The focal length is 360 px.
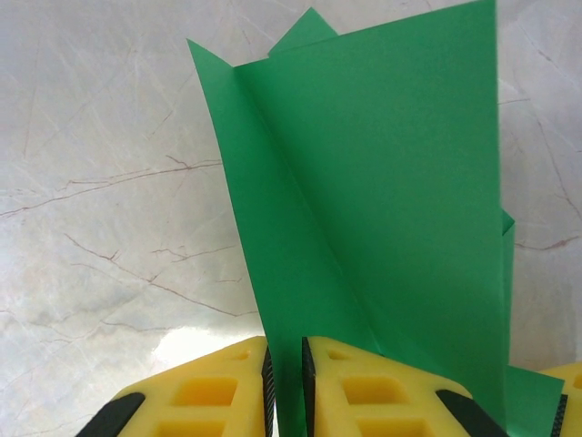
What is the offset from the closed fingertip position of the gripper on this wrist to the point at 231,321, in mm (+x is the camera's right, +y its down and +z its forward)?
(-19, -1, 28)

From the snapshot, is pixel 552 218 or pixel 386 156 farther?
pixel 552 218

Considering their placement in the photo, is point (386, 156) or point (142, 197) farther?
point (142, 197)

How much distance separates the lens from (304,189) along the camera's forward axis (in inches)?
4.11

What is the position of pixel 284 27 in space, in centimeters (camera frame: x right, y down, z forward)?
(-0.1, -5.8, 10.8)

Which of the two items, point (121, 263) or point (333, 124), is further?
point (121, 263)

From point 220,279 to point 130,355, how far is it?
0.135ft

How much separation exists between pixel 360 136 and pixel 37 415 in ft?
0.465

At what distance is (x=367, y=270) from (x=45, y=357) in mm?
112

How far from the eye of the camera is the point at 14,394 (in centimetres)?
12.2

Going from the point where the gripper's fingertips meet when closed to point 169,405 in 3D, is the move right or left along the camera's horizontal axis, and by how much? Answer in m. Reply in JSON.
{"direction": "left", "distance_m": 0.020}

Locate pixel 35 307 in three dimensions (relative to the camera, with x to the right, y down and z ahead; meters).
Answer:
(-0.084, 0.029, 0.118)

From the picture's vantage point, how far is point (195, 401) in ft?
0.231

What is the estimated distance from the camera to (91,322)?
0.391 feet

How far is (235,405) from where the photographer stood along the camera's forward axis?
0.194 ft

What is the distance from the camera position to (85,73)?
108 millimetres

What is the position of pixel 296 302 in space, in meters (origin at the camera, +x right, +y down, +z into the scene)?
(0.003, 0.023, 0.099)

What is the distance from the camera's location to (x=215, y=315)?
0.393 feet

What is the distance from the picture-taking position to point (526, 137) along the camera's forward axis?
0.375 ft

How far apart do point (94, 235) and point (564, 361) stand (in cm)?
16.8

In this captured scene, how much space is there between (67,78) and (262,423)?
0.362 ft

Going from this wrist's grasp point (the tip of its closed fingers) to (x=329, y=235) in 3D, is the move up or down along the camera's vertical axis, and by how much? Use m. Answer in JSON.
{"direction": "up", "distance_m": 0.031}

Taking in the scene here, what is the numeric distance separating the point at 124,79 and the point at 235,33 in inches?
1.45

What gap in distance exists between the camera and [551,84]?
11.2 cm

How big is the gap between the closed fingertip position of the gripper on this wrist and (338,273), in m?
0.030
